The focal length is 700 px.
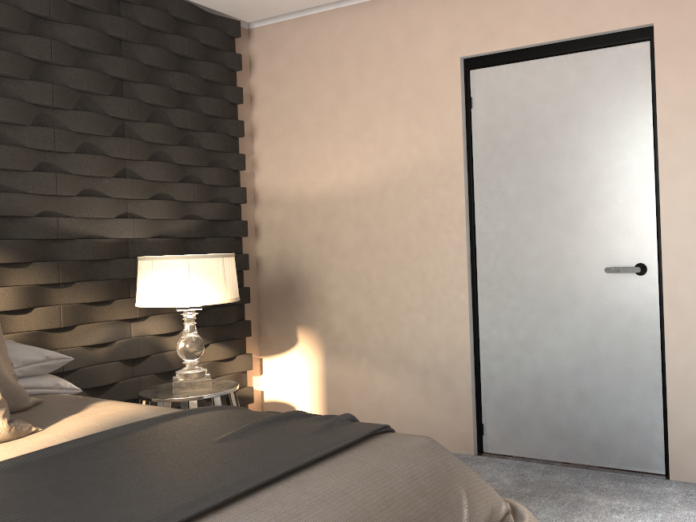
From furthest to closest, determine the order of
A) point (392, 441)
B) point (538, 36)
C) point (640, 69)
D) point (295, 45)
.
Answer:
point (295, 45) → point (538, 36) → point (640, 69) → point (392, 441)

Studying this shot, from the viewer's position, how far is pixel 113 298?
3602 mm

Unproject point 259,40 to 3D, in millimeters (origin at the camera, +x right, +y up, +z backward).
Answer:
(-542, 1368, -4443)

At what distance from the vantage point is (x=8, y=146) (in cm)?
318

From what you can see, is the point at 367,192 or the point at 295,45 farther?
the point at 295,45

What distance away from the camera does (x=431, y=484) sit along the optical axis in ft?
5.88

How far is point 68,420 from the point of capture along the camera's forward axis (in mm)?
2264

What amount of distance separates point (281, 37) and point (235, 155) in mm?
782

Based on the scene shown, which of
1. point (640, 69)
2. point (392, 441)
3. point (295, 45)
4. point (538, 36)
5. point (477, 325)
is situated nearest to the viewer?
point (392, 441)

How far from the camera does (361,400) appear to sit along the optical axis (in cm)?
409

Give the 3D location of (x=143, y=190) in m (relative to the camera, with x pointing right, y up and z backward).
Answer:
(-1.03, 0.36, -3.75)

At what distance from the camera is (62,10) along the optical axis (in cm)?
340

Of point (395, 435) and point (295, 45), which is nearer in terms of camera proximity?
point (395, 435)

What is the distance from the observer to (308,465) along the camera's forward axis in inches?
68.6

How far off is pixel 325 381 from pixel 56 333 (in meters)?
1.49

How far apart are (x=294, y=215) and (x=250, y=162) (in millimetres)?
472

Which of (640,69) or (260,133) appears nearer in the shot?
(640,69)

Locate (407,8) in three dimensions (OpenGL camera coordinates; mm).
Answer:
(327, 1381, -3803)

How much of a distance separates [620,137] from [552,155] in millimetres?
347

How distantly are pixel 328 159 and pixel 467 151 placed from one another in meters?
0.90

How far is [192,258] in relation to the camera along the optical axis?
3.26 meters

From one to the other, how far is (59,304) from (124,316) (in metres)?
0.32

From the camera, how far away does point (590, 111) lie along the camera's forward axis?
3276 millimetres
